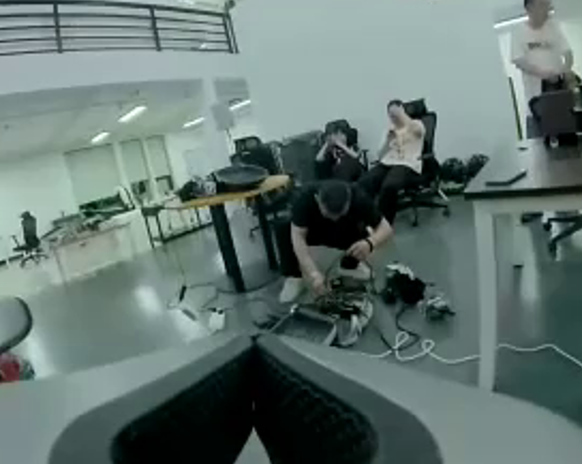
(1) Compare the depth of the spot at pixel column 300, row 229 and the spot at pixel column 548, row 306; which is closer to the camera?
Solution: The spot at pixel column 548, row 306.
(2) What is the distance between the camera and the spot at pixel column 294, row 223? A rough figure will do.
Solution: 1.9 m.
(3) The spot at pixel column 471, row 129 is how far from the camera? A rough figure will do.
Solution: 3.4 m.
(4) i need the depth for the spot at pixel column 71, row 80
A rough figure will do.
Solution: 3.3 m.
(5) Order the spot at pixel column 366, row 330 and the spot at pixel column 384, row 197 by distance to the camera: which is closest?
Solution: The spot at pixel column 366, row 330.
